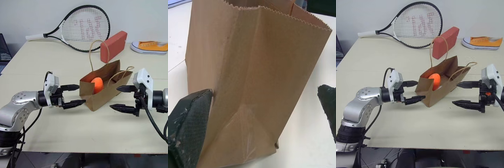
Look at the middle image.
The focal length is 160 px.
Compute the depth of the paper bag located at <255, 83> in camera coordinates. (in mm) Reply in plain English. The z-distance from the camera to the paper bag located at <255, 83> is 114 mm.
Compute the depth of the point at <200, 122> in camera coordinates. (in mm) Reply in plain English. The z-distance from the camera to the point at <200, 122> is 81 mm.
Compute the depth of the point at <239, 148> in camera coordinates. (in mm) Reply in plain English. The z-distance from the camera to the point at <239, 148> is 143 mm.
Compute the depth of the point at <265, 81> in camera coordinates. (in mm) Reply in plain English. The z-distance from the camera to the point at <265, 81> is 118 mm.
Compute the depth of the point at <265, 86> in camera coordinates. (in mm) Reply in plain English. The z-distance from the camera to the point at <265, 86> is 123 mm.
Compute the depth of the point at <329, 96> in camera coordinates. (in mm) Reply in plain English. The z-distance from the camera to the point at <329, 96> is 88 mm.
